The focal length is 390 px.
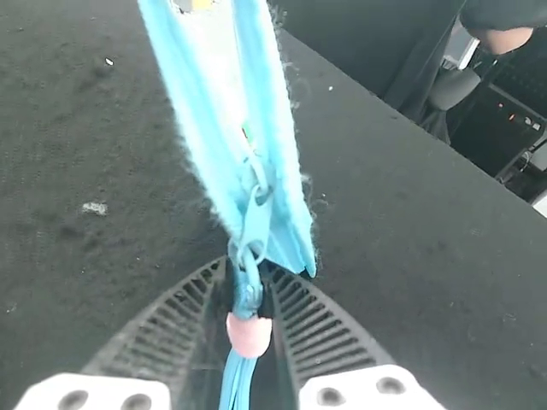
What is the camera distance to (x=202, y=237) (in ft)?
0.899

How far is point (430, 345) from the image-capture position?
27.4 cm

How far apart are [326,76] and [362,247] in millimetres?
232

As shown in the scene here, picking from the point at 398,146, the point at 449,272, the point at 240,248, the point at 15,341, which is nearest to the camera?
the point at 240,248

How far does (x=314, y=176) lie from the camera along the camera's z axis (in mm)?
346

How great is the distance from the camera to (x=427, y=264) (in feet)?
1.047

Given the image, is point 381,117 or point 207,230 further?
point 381,117

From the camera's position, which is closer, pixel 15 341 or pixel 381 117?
pixel 15 341

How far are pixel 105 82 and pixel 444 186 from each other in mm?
335

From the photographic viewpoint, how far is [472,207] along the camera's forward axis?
38.0cm

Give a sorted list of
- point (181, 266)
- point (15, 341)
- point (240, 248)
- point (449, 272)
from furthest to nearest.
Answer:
1. point (449, 272)
2. point (181, 266)
3. point (15, 341)
4. point (240, 248)

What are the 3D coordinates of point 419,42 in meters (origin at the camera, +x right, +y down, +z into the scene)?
(0.234, -0.244, 0.603)

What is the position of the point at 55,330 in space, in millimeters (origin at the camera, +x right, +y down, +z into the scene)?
(-116, 71, 213)

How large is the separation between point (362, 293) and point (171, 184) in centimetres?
16.5

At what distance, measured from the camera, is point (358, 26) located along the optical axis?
0.632m

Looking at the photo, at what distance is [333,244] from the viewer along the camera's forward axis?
0.998 ft

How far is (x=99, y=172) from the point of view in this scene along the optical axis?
28.6 cm

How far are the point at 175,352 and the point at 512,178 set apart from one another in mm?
1738

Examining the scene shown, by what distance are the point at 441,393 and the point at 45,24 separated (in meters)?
0.459

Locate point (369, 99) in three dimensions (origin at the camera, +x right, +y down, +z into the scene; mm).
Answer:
(118, -116, 451)

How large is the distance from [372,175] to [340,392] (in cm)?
31.1

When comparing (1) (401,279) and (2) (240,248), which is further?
(1) (401,279)

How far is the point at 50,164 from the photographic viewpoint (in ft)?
0.914
